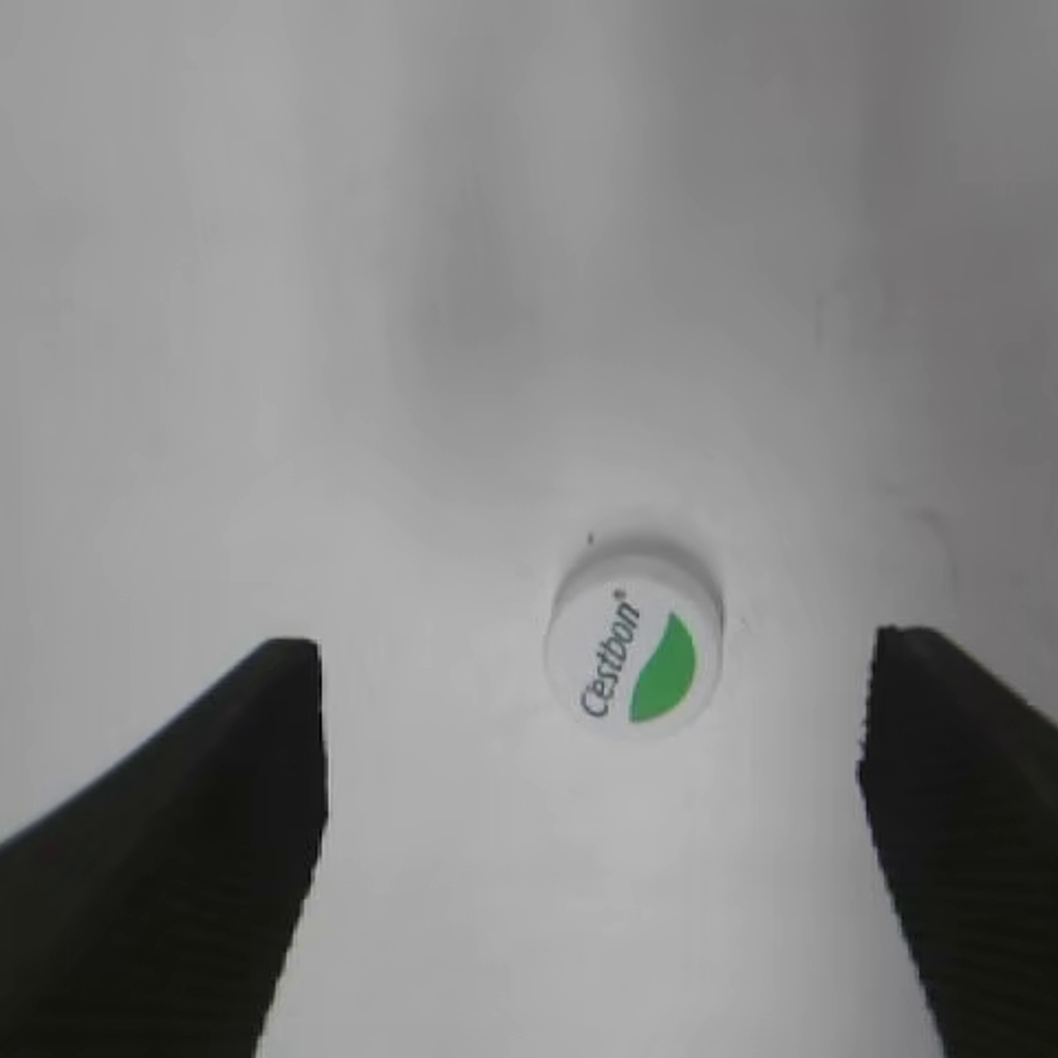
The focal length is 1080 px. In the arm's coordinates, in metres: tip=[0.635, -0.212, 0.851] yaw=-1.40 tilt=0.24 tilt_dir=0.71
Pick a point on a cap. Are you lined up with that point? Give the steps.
Cap: pixel (638, 649)
Spot straight below the gripper: (640, 548)
Gap right in the picture ~ 0.000 m
Gap up in the picture ~ -0.016 m
Picture right, in the arm's axes = (cos(yaw), sin(yaw)) = (cos(-1.40), sin(-1.40)) = (0.170, -0.985)
Picture up, in the arm's axes = (-sin(yaw), cos(yaw)) = (0.985, 0.170)
Move = gap right * picture right + gap up * picture up = 0.000 * (0.170, -0.985) + (-0.016) * (0.985, 0.170) = (-0.016, -0.003) m
Goal = tip + move = (0.635, -0.212) + (-0.016, -0.003) = (0.619, -0.215) m
Length of the move = sqrt((-0.016)**2 + (-0.003)**2) = 0.016 m
Lined up (within 0.02 m)? 0.016 < 0.02, so yes
